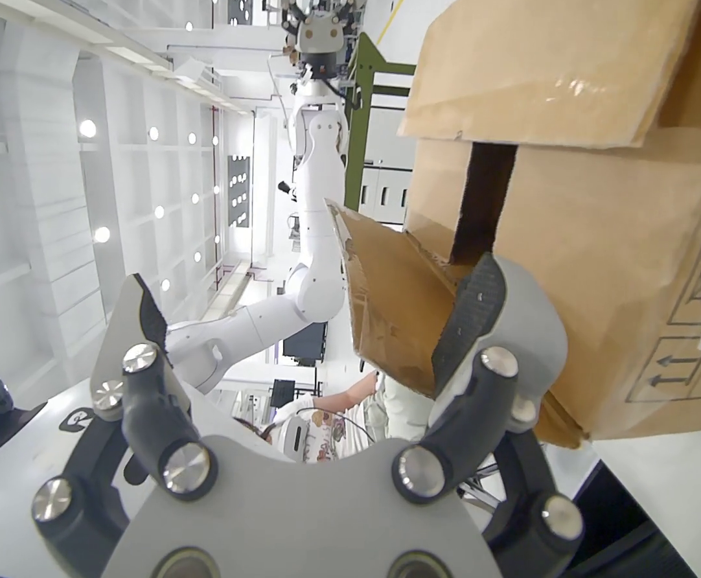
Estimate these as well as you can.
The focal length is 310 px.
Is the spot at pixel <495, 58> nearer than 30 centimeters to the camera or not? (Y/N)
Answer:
Y
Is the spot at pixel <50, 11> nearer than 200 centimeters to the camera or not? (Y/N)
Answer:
N
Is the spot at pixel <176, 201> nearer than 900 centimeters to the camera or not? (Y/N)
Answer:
Y
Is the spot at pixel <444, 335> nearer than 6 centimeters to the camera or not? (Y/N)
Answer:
N
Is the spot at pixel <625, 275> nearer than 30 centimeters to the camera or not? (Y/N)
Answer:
Y
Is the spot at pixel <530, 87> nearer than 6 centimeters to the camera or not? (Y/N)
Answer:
N
